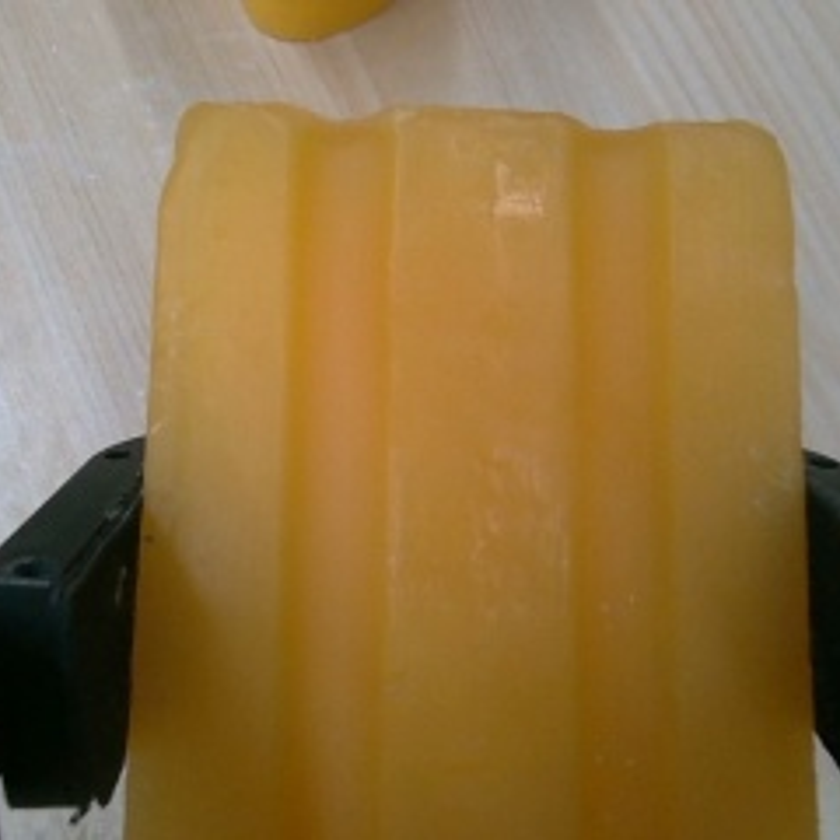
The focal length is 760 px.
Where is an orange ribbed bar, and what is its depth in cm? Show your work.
Position in the image: (470, 645)
Opposite edges: (148, 472), (799, 472)
Apparent span = 799 - 148 = 651 px
Physical span ≈ 6.6 cm
Depth = focal length * physical span / apparent span = 760 * 6.6 / 651 = 7.7 cm
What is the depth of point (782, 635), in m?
0.07
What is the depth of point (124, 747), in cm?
7.6
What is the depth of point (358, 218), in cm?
7.9
